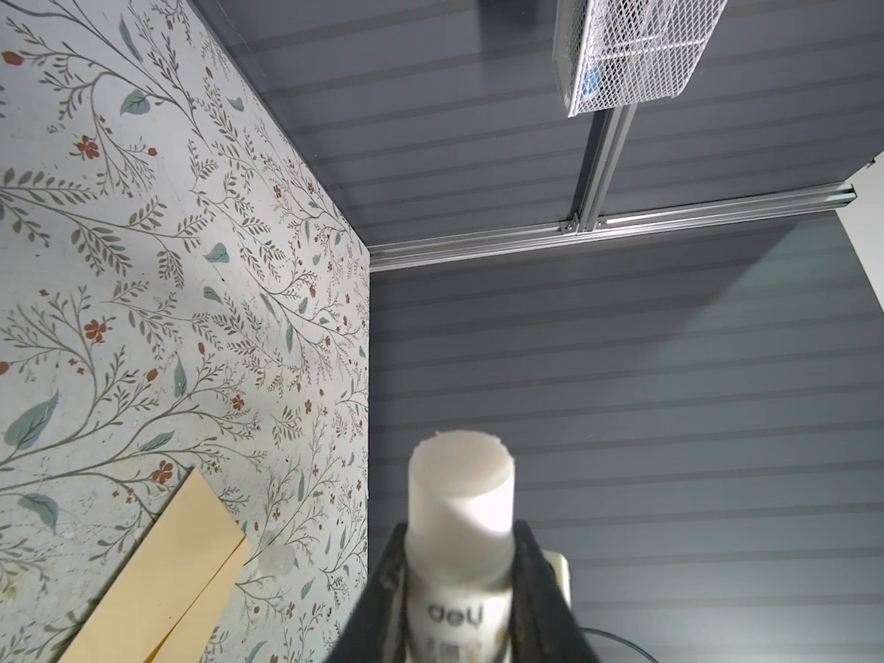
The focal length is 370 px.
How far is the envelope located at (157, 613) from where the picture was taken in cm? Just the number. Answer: 25.8
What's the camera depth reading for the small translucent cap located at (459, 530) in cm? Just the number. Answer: 7.1
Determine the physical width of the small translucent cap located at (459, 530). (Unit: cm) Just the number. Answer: 2.1
